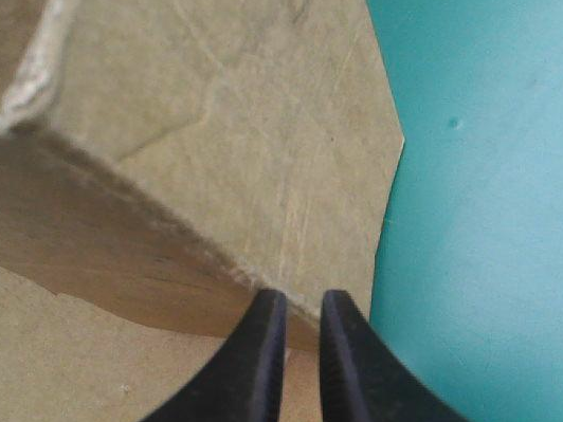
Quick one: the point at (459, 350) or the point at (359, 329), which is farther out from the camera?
It would be the point at (459, 350).
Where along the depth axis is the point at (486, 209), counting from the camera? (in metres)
Its depth is about 0.22 m.
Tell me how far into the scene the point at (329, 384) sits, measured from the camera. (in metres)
Estimated at 0.10 m.
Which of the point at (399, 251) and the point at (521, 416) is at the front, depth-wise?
The nearer one is the point at (521, 416).
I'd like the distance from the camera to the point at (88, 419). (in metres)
Depth: 0.26 m.
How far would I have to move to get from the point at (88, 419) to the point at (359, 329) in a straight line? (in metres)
Approximately 0.21 m.
